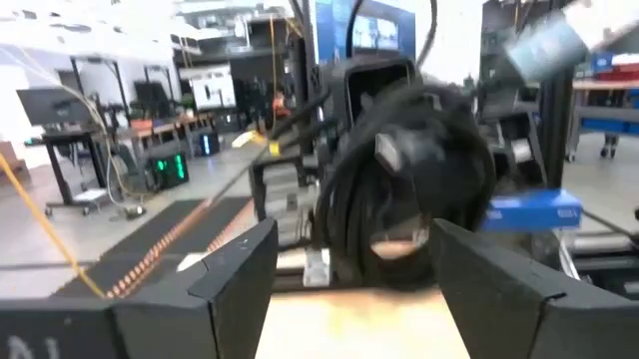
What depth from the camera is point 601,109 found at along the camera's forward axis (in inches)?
142.43

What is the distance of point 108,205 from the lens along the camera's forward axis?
13.013ft

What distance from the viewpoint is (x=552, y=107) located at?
514 millimetres

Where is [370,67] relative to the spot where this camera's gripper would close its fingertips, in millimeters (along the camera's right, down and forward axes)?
(21, -93, 97)

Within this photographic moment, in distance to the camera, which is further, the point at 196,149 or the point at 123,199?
the point at 196,149

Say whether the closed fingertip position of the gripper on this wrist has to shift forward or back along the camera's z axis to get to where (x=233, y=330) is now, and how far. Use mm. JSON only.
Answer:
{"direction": "back", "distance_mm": 39}

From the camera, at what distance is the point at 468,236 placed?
0.289 ft

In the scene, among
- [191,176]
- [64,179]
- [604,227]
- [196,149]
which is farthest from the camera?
[196,149]

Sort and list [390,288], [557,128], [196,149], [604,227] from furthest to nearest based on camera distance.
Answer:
[196,149] > [604,227] > [390,288] > [557,128]

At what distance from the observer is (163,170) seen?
14.758 ft

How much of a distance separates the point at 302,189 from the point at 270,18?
6184 mm

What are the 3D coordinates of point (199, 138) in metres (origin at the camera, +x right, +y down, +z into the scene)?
(-2.207, -0.804, 5.797)

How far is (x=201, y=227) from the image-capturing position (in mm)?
3105

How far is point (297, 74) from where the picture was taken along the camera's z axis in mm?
1008

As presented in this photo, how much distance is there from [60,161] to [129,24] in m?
2.40

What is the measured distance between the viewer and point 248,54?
566.7cm

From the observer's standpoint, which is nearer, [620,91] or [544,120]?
[544,120]

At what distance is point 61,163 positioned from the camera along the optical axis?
4.01 metres

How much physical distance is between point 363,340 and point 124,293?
2189 mm

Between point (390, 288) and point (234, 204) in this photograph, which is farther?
point (234, 204)

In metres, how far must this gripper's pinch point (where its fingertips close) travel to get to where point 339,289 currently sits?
0.54

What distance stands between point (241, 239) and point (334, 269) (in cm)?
57.7

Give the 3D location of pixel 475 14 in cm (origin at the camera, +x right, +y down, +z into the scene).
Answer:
(231.9, -254.5, 483.8)

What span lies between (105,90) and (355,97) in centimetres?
543.1

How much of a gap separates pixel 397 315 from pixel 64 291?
259.6 cm

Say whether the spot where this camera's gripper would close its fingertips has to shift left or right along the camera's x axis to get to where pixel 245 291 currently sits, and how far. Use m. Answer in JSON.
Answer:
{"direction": "left", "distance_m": 0.028}

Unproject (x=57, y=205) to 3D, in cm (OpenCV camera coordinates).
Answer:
(-331.3, 28.9, 400.3)
